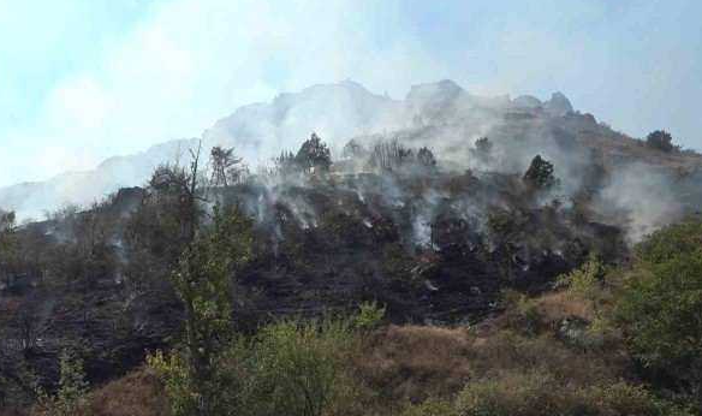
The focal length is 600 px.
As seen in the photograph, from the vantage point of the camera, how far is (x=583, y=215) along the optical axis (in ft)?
136

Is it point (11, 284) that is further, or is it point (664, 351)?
point (11, 284)

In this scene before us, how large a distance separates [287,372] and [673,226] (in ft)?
46.2

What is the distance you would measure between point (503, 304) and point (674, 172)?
33681 mm

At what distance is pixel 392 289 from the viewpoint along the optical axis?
1188 inches

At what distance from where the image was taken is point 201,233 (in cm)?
1259

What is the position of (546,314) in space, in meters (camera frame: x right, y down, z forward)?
(7.94, 4.34, 24.65)

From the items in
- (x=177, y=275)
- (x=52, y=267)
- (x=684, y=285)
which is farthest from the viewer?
(x=52, y=267)

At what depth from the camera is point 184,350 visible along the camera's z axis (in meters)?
12.0

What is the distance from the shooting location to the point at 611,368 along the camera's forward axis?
63.5 feet

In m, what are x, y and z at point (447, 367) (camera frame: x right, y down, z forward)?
(3.23, 5.33, 20.05)

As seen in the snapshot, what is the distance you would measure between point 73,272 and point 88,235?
5334 millimetres

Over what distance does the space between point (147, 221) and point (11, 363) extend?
12379 millimetres

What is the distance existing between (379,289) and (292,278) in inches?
189

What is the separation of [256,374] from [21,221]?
61.9 metres

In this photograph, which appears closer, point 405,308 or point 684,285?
point 684,285

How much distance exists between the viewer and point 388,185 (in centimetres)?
4871

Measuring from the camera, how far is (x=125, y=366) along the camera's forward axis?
21.4m

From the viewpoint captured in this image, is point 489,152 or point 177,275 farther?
point 489,152

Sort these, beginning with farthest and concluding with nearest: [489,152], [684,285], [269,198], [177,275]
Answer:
[489,152], [269,198], [684,285], [177,275]

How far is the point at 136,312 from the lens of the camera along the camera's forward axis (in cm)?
2619

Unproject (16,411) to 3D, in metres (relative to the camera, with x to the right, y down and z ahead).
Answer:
(-9.66, 5.88, 16.83)

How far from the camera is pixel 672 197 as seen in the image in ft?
154
